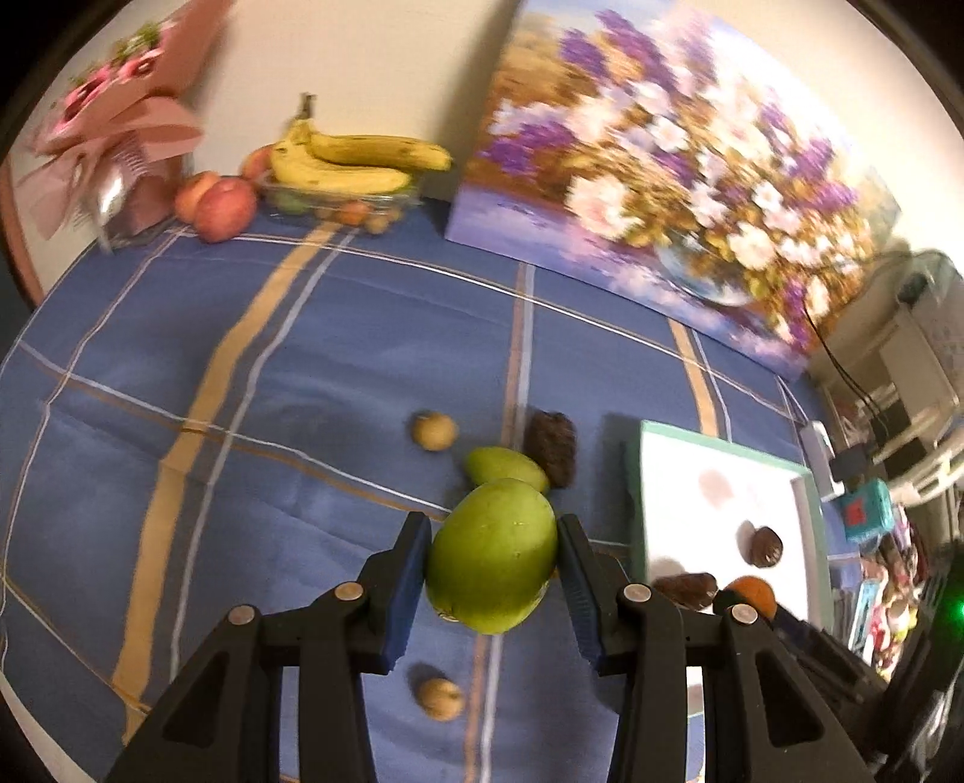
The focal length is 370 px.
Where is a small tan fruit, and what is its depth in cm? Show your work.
Pixel: (434, 431)
Edge pixels: (410, 429), (458, 434)
Size in pixels = sqrt((458 - 410)^2 + (434 - 429)^2) = 48 px
Physical size ≈ 3.2 cm
Distance from the camera = focal length * physical size / size in pixels = 370 * 3.2 / 48 = 24.7 cm
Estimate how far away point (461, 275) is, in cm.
34.5
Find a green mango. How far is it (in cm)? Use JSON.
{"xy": [490, 554], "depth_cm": 9.4}
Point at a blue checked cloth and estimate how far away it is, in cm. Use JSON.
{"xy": [272, 422], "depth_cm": 22.3}
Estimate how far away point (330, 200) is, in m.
0.312
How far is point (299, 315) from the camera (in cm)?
26.9
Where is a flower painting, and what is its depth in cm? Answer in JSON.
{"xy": [664, 169], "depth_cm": 28.9}
